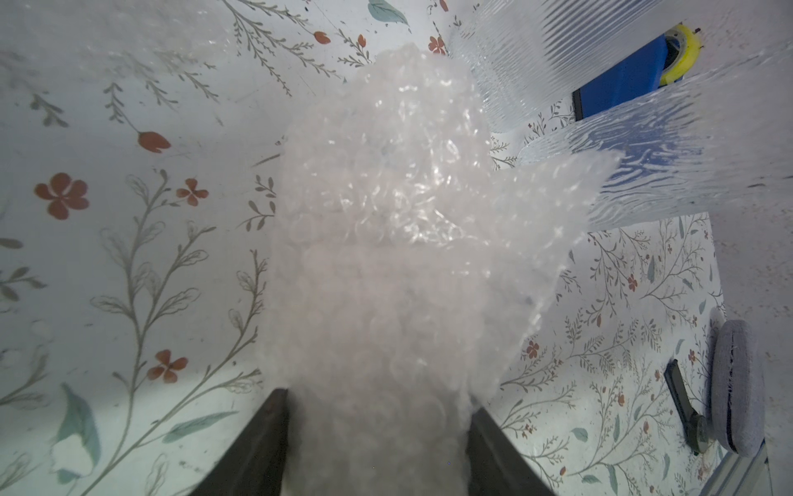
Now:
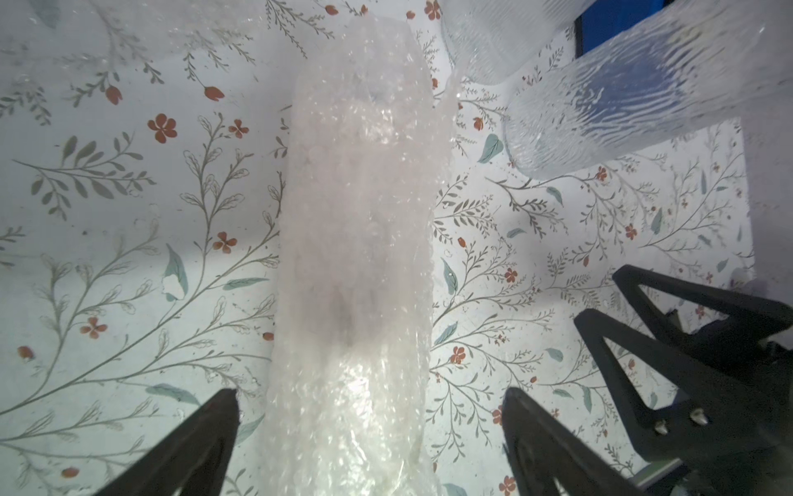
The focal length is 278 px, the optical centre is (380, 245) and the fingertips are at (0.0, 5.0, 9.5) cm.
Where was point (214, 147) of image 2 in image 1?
[152, 221]
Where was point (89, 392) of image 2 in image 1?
out of view
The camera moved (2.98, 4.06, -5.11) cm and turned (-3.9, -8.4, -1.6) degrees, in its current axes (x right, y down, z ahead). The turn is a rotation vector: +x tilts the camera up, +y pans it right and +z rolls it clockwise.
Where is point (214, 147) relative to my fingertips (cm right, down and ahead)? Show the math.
Same point in image 1: (152, 221)
Lens distortion: small, but non-square pixels can throw off triangulation
Depth by eye ≈ 18.8 cm
Right of the camera ≈ -11.2 cm
Down from the camera ≈ -6.2 cm
Offset = (right, down, depth) - fingertips = (-11.2, -6.2, 18.8) - (0.0, 5.0, 9.5) = (-11.2, -11.2, 9.3) cm
Is that point where the fingertips would close? no
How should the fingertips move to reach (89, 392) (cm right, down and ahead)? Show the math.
Same point in image 1: out of view, so can't triangulate
Depth by eye ≈ 16.7 cm
Right of the camera ≈ -17.6 cm
Down from the camera ≈ 8.3 cm
Offset = (right, down, depth) - fingertips = (-17.6, 8.3, 16.7) - (0.0, 5.0, 9.5) = (-17.6, 3.3, 7.2) cm
Is that point where the fingertips would close? no
